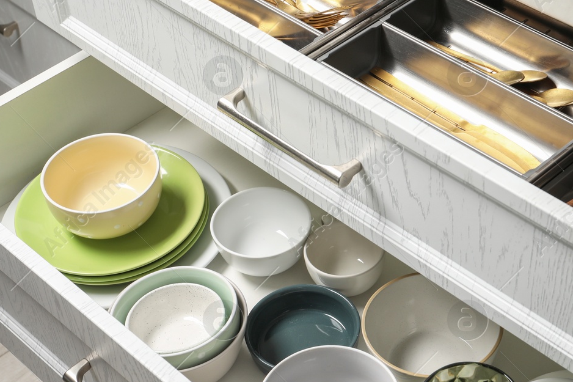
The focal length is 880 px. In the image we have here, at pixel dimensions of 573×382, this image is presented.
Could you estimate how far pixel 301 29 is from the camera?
3.15 feet

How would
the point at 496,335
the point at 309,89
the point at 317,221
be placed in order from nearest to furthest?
the point at 309,89
the point at 496,335
the point at 317,221

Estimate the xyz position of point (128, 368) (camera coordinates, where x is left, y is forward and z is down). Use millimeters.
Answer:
(148, 841, 167)

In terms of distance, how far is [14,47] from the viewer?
1842 mm

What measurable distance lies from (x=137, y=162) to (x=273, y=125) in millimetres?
341

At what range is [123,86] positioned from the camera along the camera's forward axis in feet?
4.14

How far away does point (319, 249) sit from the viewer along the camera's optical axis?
1138 mm

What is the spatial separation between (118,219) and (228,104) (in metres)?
0.28

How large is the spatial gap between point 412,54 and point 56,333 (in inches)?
19.2

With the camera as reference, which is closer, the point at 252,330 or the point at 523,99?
the point at 523,99

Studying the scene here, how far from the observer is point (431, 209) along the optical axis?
2.54 ft

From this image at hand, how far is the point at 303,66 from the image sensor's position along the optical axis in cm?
80

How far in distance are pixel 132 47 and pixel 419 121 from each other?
43 centimetres

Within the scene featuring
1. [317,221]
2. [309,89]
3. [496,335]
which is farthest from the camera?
[317,221]

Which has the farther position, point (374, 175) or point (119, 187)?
point (119, 187)

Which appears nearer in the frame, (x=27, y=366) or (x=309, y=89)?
(x=309, y=89)

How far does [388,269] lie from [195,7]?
44 centimetres

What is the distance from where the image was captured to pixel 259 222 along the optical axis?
46.1 inches

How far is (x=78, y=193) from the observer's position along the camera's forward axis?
1186mm

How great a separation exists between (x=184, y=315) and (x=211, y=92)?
282 mm

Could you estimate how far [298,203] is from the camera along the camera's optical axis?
3.86 feet

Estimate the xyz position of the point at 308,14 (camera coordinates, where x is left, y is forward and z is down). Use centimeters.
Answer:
(-3, 102, -20)

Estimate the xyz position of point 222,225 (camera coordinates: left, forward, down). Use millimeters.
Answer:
(82, 1144, 45)
